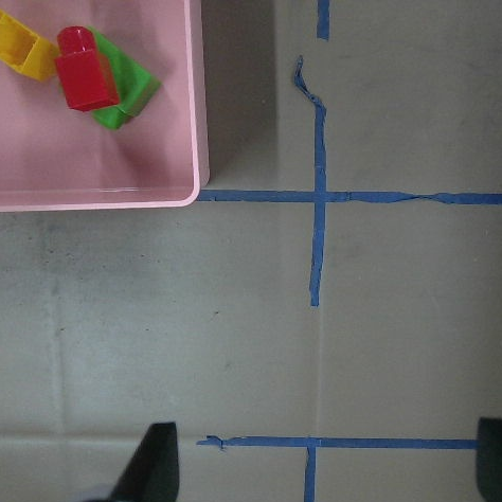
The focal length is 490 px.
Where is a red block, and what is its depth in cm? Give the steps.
Pixel: (81, 68)
Edge pixels: (70, 27), (95, 109)
Apparent size = sqrt((95 - 70)**2 + (109 - 27)**2) = 86 px
Real size ~ 6.2 cm
Distance from the camera = focal length * real size / apparent size = 490 * 6.2 / 86 = 35.3 cm
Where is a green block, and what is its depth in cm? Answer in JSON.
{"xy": [128, 86], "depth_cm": 39.8}
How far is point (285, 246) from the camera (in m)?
0.453
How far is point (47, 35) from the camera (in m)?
0.422
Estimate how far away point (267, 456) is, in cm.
48.8
